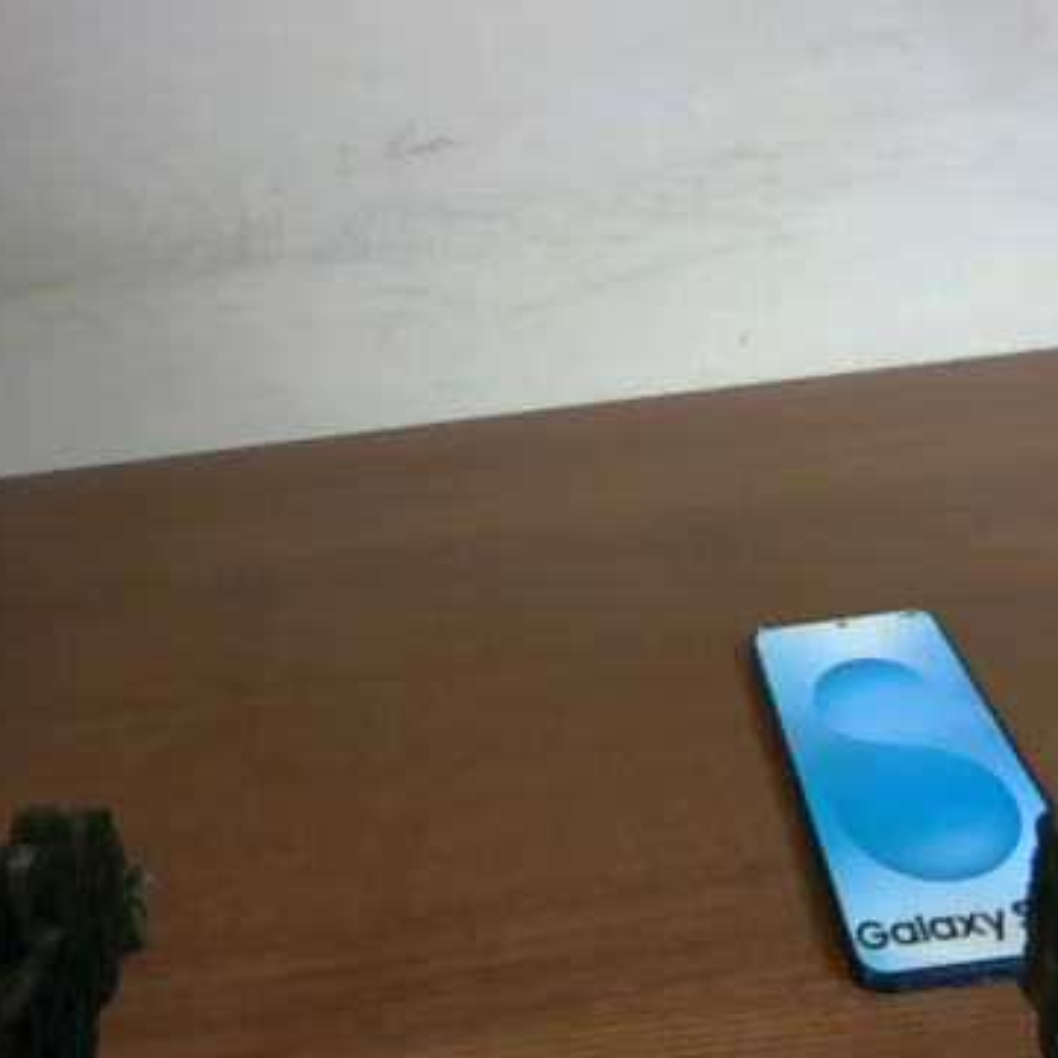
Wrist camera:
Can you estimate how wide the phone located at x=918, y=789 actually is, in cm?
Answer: It measures about 7.6 cm.
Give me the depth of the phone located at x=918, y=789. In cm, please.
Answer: It's about 31.4 cm away.
